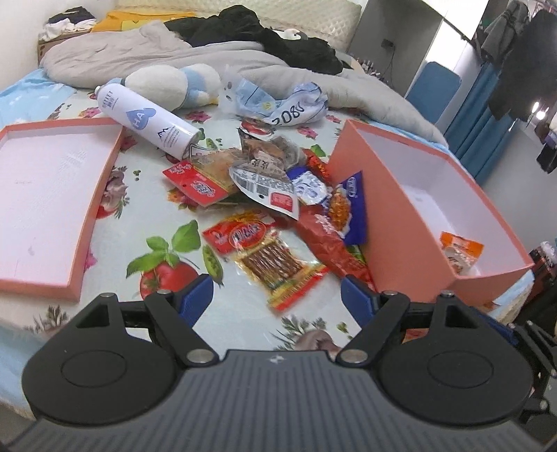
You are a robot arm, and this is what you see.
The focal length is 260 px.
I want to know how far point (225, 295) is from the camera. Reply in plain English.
I'd say 26.9cm.

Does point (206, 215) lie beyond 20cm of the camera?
yes

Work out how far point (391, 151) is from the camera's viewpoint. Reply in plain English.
It's roughly 50.4cm from the lens.

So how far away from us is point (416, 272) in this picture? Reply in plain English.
The camera is 25.9cm from point (416, 272).

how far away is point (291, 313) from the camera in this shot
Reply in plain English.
About 27.4cm.

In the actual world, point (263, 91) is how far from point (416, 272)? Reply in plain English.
They're about 54.4cm apart.

